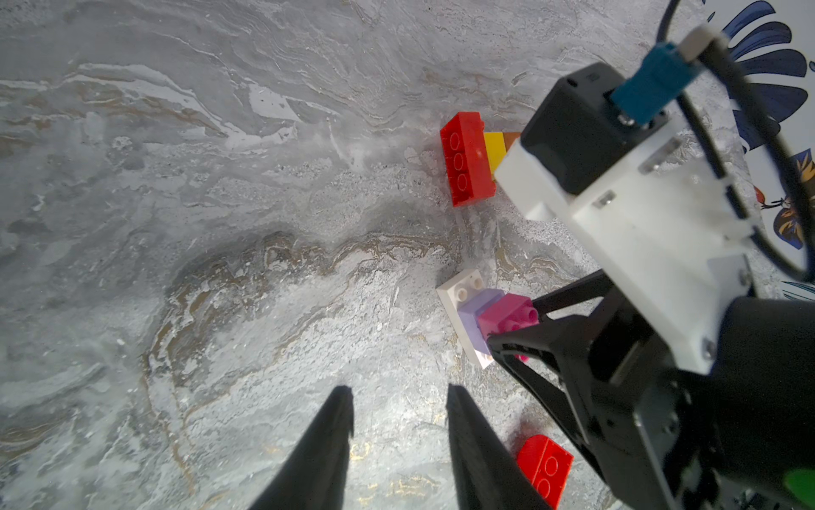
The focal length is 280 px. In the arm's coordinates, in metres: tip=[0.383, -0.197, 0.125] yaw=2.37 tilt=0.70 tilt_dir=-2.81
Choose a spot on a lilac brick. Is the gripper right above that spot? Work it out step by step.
Lilac brick: pixel (488, 296)
Spot straight below the gripper: (344, 343)
Offset right in the picture ≈ 0.102 m
Offset up in the picture ≈ 0.030 m
Picture right, in the arm's axes = (cos(yaw), sin(yaw)) = (cos(2.37), sin(2.37)) = (-0.717, 0.697)
Picture up, in the arm's axes = (-sin(yaw), cos(yaw)) = (-0.697, -0.717)
Move = offset right × picture right + offset up × picture up = 0.102 × (-0.717, 0.697) + 0.030 × (-0.697, -0.717) = (-0.094, 0.050) m
Target = tip + move = (0.383, -0.197) + (-0.094, 0.050) = (0.289, -0.147) m
Distance to move = √((-0.094)² + 0.050²) = 0.106 m
Lined up (within 0.02 m)? 0.106 ≥ 0.02, so no
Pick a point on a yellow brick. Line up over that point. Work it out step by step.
Yellow brick: pixel (493, 139)
Spot straight below the gripper: (344, 343)
Offset right in the picture ≈ 0.107 m
Offset up in the picture ≈ 0.143 m
Picture right, in the arm's axes = (cos(yaw), sin(yaw)) = (cos(2.37), sin(2.37)) = (-0.717, 0.697)
Picture up, in the arm's axes = (-sin(yaw), cos(yaw)) = (-0.697, -0.717)
Move = offset right × picture right + offset up × picture up = 0.107 × (-0.717, 0.697) + 0.143 × (-0.697, -0.717) = (-0.176, -0.028) m
Target = tip + move = (0.383, -0.197) + (-0.176, -0.028) = (0.207, -0.225) m
Distance to move = √((-0.176)² + (-0.028)²) = 0.178 m
Lined up before the move (within 0.02 m)? 0.178 ≥ 0.02, so no
